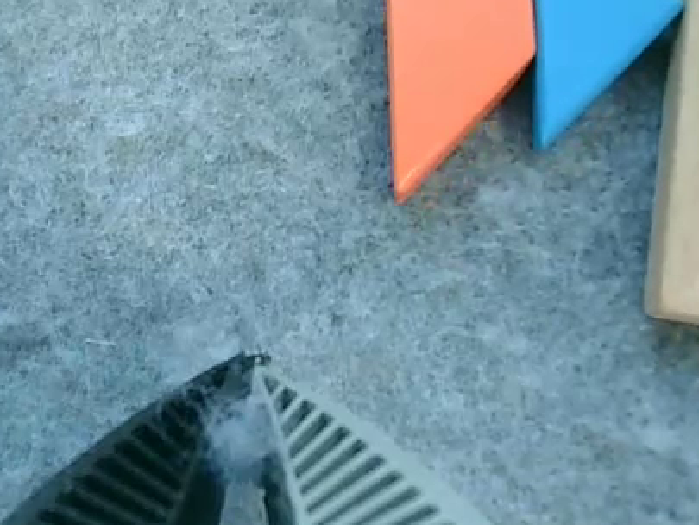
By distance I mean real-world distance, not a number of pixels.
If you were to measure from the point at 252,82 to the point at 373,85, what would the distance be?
0.023m

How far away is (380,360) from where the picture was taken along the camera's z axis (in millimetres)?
139

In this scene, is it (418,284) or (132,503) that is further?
(418,284)

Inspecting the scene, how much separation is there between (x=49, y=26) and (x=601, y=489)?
0.135 meters

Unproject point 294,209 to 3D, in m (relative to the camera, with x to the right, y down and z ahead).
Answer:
(-0.010, -0.010, 0.144)

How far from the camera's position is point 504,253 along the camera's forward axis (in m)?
0.140

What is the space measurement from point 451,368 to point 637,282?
0.034m

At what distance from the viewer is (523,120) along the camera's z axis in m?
0.144

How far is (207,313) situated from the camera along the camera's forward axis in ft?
0.467

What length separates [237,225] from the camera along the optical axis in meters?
0.145

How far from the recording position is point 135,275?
0.474 feet

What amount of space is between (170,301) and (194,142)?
3.1 centimetres

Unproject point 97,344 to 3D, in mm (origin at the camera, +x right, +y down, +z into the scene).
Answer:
(-47, 15, 143)

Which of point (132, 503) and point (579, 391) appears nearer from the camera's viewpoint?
point (132, 503)

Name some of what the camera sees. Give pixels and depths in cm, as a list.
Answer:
- light blue triangle (589, 11): 13.6 cm
- orange parallelogram (461, 11): 13.8 cm

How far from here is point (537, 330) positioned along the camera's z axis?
0.453 feet

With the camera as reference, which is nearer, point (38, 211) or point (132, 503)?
point (132, 503)

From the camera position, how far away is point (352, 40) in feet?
0.489
